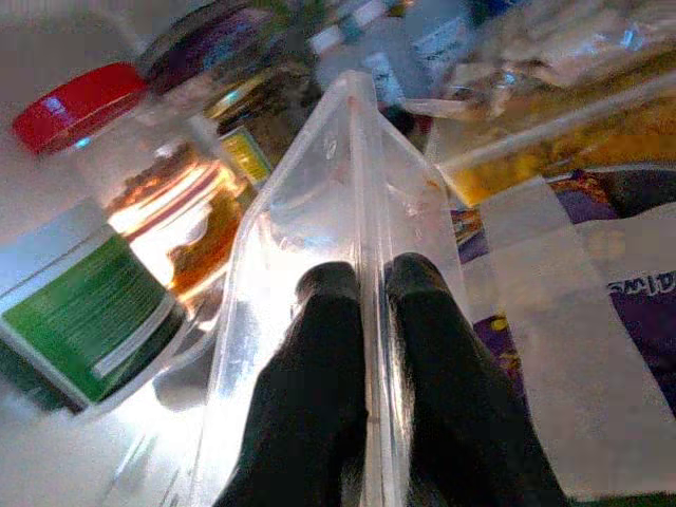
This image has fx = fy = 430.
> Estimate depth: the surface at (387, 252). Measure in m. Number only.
0.100
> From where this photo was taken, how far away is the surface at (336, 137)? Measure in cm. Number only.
15.1
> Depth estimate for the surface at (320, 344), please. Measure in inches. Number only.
2.6
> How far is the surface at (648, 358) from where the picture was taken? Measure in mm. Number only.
124
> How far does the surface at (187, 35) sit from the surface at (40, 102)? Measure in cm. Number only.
10.8
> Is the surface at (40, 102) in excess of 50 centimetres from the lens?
No
